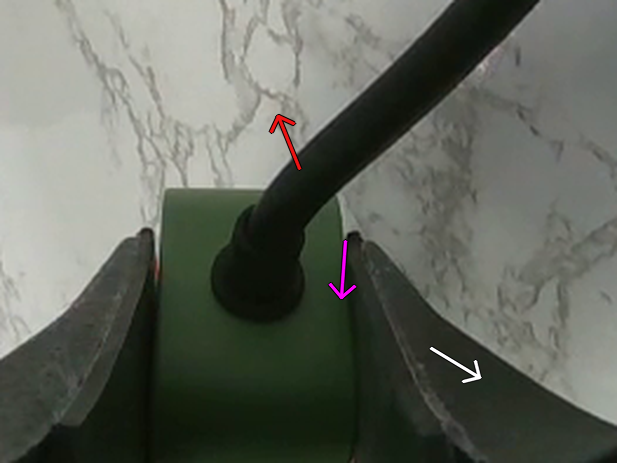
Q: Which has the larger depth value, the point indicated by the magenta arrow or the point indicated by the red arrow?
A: It's the point indicated by the red arrow.
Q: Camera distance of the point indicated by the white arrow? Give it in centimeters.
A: Somewhere near 9.2 centimetres.
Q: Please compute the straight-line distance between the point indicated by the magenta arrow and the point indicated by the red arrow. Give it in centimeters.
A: Somewhere around 7.6 centimetres.
